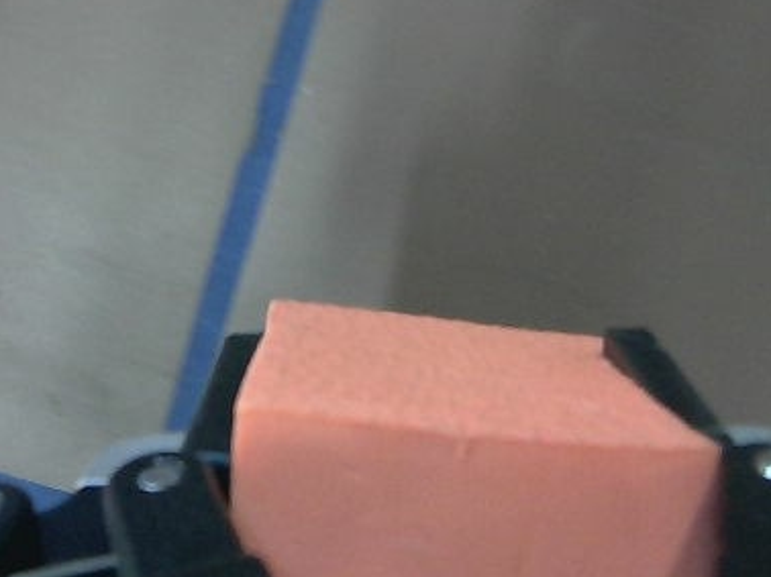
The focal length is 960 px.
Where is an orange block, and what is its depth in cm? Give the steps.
Pixel: (447, 480)
Endpoints: (233, 471), (718, 471)
Size in pixels = 718 − 233 = 485 px
True size ≈ 5.6 cm
Depth = focal length × true size / size in pixels = 960 × 5.6 / 485 = 11.1 cm
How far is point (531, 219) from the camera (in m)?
0.296
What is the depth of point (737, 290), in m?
0.298
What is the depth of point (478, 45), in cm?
29.3
